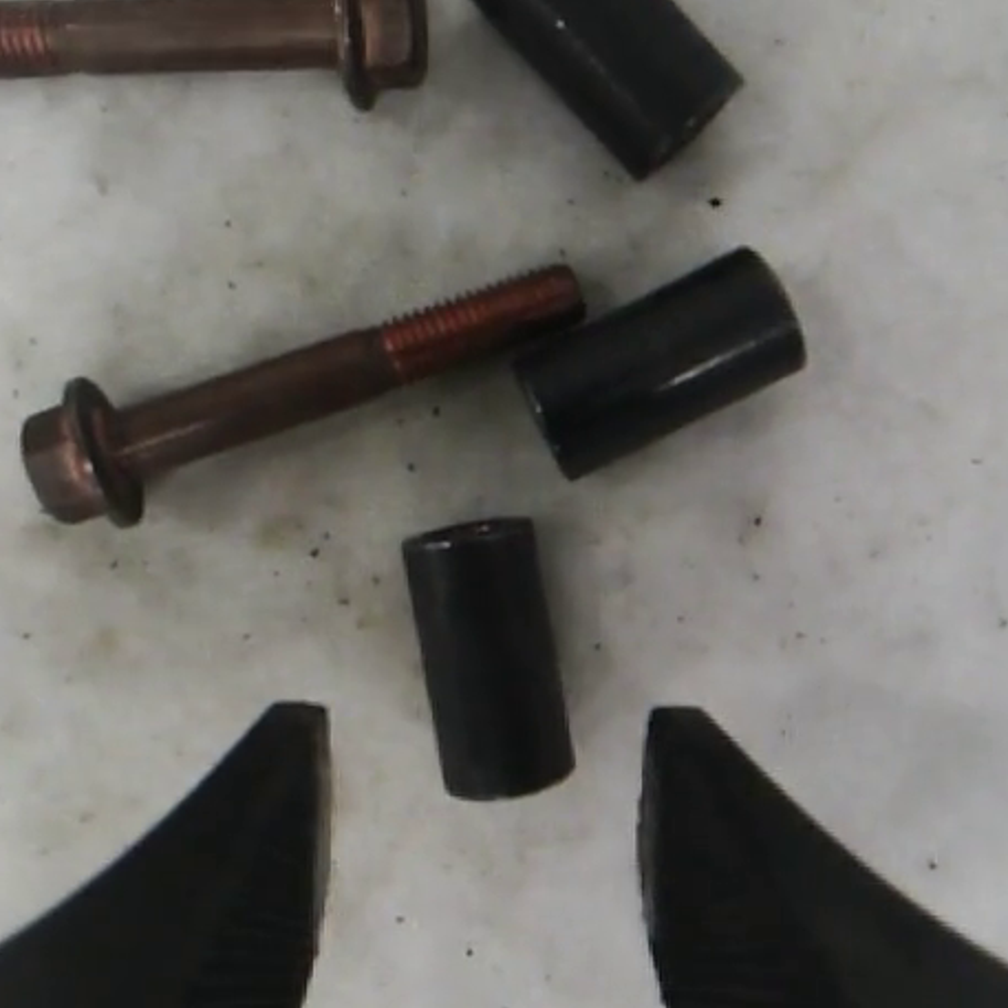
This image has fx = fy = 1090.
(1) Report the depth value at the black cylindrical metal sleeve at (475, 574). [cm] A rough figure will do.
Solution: 13 centimeters
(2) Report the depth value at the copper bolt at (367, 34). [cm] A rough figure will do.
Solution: 13 centimeters
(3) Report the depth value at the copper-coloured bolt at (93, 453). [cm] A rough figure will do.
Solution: 14 centimeters
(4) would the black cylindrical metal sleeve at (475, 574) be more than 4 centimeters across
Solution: No
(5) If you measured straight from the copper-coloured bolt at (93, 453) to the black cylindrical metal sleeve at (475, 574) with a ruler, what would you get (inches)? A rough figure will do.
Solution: 2 inches
